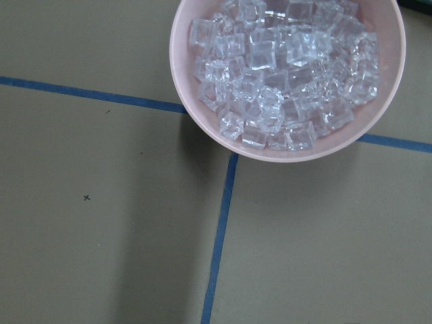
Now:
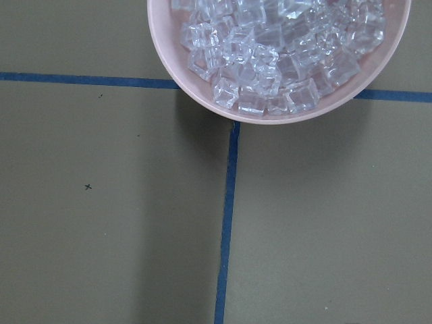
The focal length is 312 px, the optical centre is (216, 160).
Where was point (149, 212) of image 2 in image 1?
[145, 227]
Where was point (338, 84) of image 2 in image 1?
[333, 128]
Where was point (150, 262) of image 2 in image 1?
[142, 275]
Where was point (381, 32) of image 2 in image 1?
[375, 89]
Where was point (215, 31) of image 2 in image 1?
[227, 68]
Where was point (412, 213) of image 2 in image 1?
[387, 248]
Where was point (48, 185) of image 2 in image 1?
[46, 192]
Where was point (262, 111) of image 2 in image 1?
[263, 145]
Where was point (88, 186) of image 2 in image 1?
[86, 197]
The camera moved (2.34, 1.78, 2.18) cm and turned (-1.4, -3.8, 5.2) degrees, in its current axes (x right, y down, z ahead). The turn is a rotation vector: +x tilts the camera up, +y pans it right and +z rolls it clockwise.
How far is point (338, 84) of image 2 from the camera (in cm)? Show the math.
Same point in image 1: (333, 128)
Lens distortion: small
Without the rotation = (333, 128) rotated by (1.4, 3.8, -5.2) degrees = (354, 108)
Shift in y = 108 - 84 = 24 px
Pixels from centre = 108 - 160 = -52 px
Depth = (focal length × move down - pixels from centre × move ahead) / shift = (312 × 1.78 - (-52) × 2.18) / 24 = (555.36 - (-113.36)) / 24 = 668.72 / 24 = 27.9 cm
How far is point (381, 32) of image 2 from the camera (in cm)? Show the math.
Same point in image 1: (375, 89)
Lens distortion: small
Without the rotation = (375, 89) rotated by (1.4, 3.8, -5.2) degrees = (395, 62)
Shift in y = 62 - 32 = 30 px
Pixels from centre = 62 - 160 = -98 px
Depth = (focal length × move down - pixels from centre × move ahead) / shift = (312 × 1.78 - (-98) × 2.18) / 30 = (555.36 - (-213.64)) / 30 = 769 / 30 = 25.6 cm
